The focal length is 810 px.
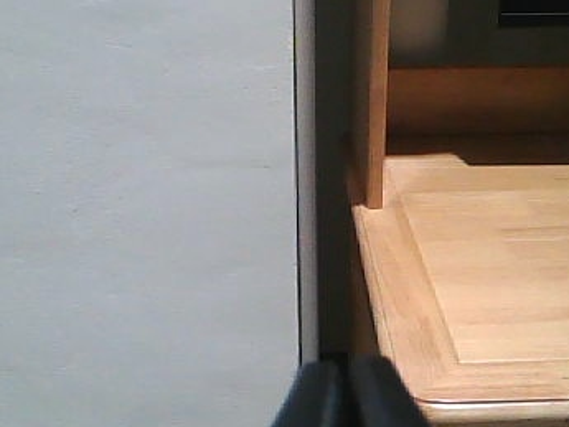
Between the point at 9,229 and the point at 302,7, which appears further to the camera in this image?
the point at 9,229

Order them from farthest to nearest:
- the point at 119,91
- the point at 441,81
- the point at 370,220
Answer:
the point at 441,81 → the point at 370,220 → the point at 119,91

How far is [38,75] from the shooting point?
665mm

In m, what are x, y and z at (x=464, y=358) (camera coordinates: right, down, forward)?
(0.120, 0.097, 0.537)

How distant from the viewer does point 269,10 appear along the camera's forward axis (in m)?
0.71

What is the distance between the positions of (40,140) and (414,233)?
347 millimetres

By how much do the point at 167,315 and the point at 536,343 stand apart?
1.129ft

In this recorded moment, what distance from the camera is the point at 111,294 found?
72.9 centimetres

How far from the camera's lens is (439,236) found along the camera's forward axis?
717mm

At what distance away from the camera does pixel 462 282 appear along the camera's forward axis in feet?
2.08

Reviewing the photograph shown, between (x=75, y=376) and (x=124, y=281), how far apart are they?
0.17 meters

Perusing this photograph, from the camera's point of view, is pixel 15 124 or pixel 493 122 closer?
pixel 15 124

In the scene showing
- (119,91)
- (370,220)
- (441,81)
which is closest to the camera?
(119,91)

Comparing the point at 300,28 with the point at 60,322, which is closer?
the point at 300,28

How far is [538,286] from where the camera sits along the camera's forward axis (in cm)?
61.8

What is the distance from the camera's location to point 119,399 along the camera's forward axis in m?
0.76

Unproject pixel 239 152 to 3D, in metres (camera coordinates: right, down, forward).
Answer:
(-0.039, -0.055, 0.734)

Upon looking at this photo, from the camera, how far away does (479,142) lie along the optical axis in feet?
3.00

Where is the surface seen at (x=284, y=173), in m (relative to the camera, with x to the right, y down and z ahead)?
(0.000, -0.036, 0.744)

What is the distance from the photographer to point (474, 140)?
0.92 meters

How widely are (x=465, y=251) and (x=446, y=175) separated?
166 millimetres

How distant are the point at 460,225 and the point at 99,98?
33.3 cm

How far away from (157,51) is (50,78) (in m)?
0.09
